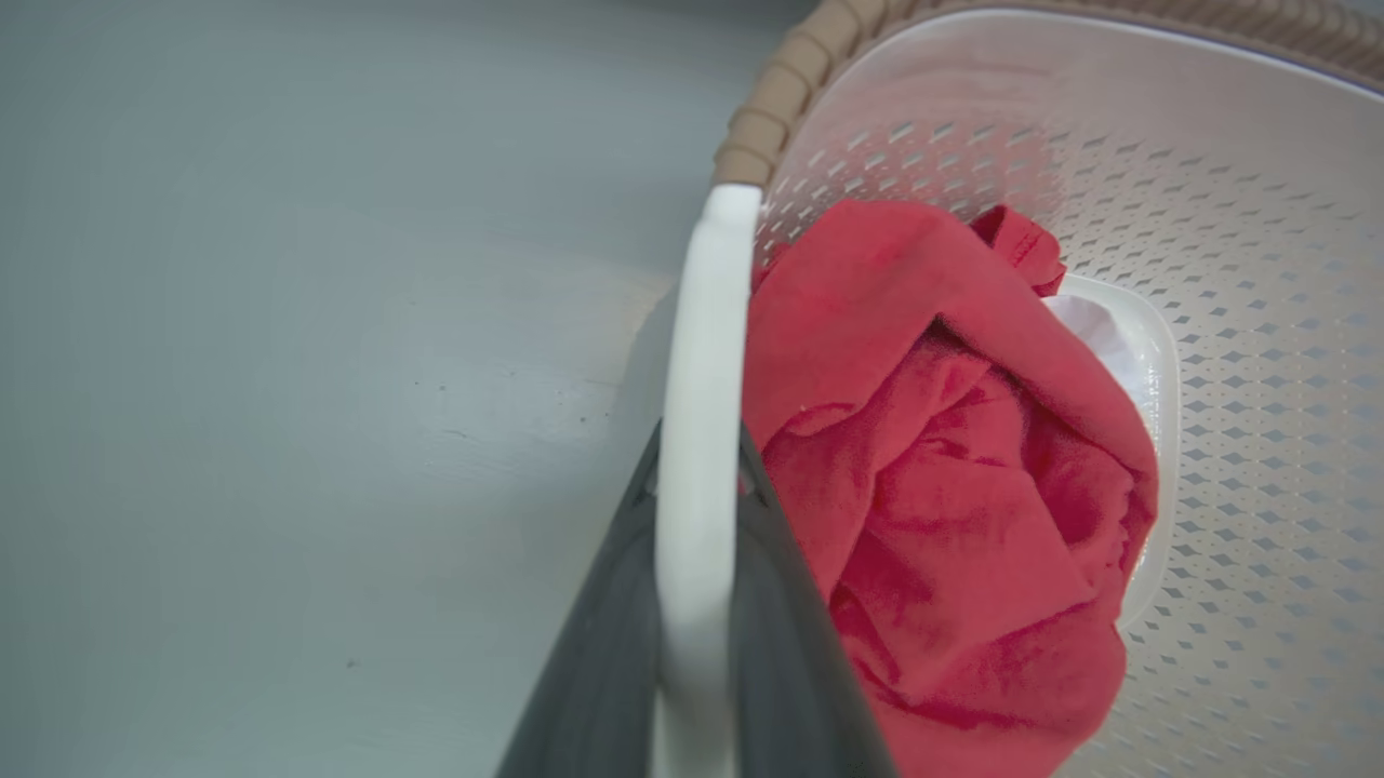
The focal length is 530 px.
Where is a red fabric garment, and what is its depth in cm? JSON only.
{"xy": [944, 423], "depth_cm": 12.8}
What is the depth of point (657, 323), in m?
0.24
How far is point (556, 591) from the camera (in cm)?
23.3
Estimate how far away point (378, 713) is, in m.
0.22
